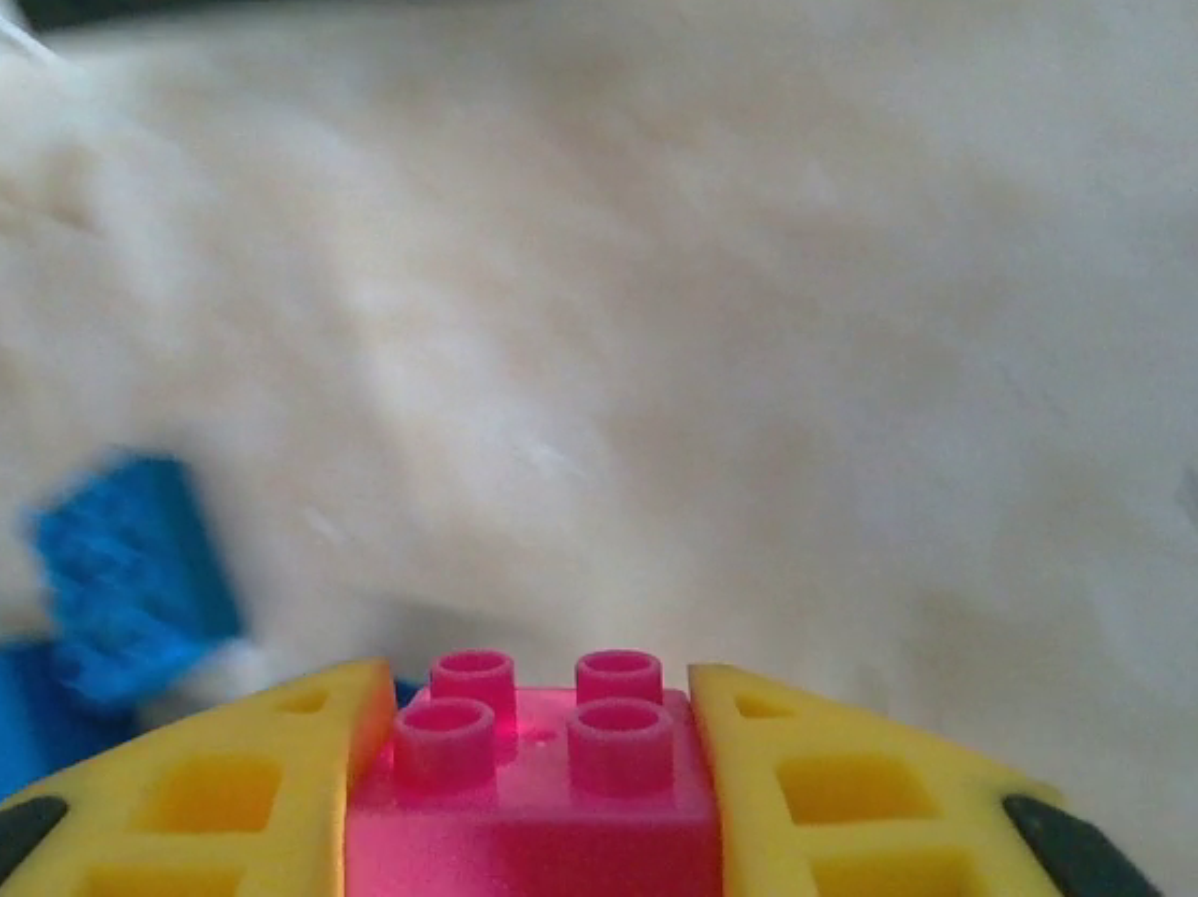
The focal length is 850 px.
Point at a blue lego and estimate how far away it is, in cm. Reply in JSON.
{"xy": [145, 605], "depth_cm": 17.6}
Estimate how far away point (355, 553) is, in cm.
18.6
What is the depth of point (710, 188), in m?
0.174
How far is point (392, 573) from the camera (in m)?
0.182
